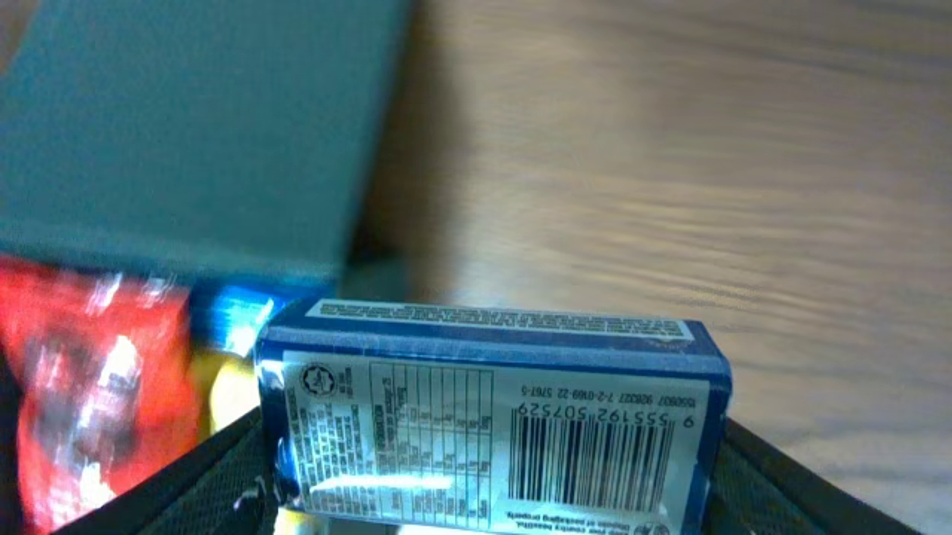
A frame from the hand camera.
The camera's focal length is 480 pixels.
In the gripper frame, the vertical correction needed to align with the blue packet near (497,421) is 2 centimetres up.
